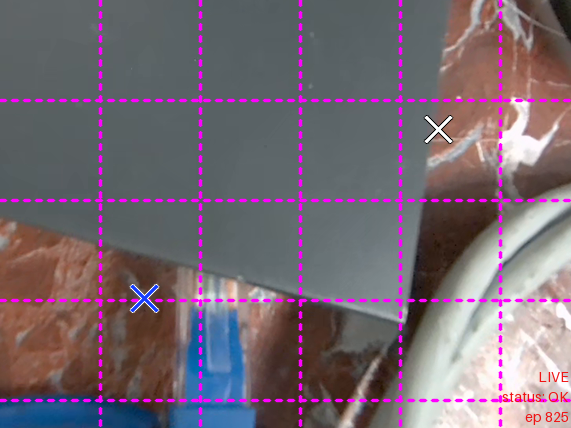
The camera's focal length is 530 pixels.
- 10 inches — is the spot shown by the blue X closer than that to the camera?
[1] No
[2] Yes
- [2] Yes
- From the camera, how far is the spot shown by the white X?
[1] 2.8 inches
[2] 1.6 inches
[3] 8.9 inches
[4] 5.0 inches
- [4] 5.0 inches
